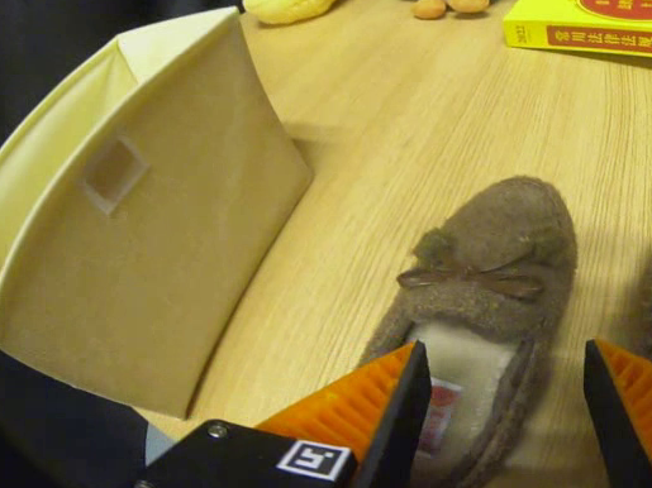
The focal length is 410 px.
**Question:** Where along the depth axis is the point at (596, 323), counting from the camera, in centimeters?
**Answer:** 20.1 cm.

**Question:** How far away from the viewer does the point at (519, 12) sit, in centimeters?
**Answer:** 35.1 cm.

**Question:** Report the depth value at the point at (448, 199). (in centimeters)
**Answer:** 29.4 cm.

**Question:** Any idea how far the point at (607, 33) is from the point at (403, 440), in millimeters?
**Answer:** 430 mm.

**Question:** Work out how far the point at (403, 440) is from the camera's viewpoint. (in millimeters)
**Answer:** 107 mm.

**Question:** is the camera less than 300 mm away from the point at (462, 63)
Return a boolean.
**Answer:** False

